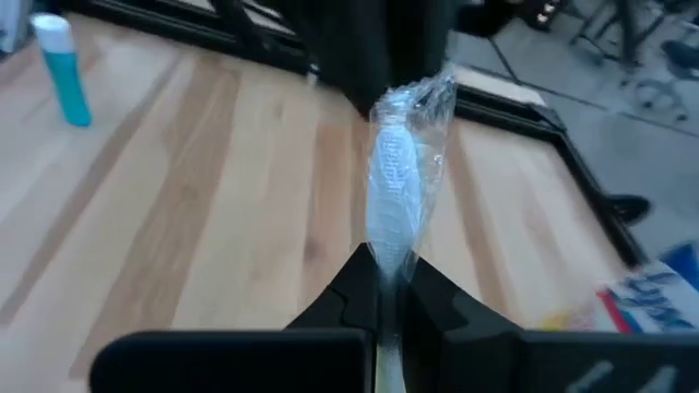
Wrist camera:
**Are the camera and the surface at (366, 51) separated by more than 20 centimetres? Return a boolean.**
False

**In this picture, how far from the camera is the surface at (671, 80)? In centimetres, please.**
The z-distance from the camera to the surface at (671, 80) is 391.7 centimetres.

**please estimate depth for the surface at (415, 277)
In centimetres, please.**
The surface at (415, 277) lies at roughly 8.0 centimetres from the camera.

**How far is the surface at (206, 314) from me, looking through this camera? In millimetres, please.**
The camera is separated from the surface at (206, 314) by 258 millimetres.

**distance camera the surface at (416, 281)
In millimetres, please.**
The z-distance from the camera to the surface at (416, 281) is 79 millimetres.

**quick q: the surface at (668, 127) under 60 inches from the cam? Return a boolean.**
False

